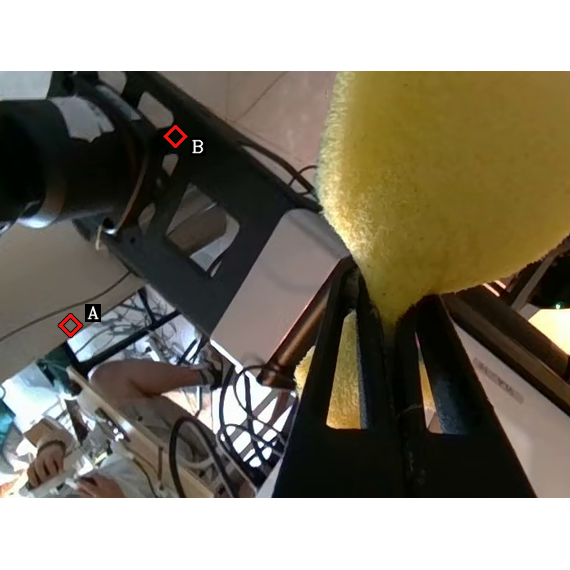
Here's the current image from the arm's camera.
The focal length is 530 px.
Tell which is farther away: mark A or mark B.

Mark A.

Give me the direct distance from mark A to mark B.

1.29 meters.

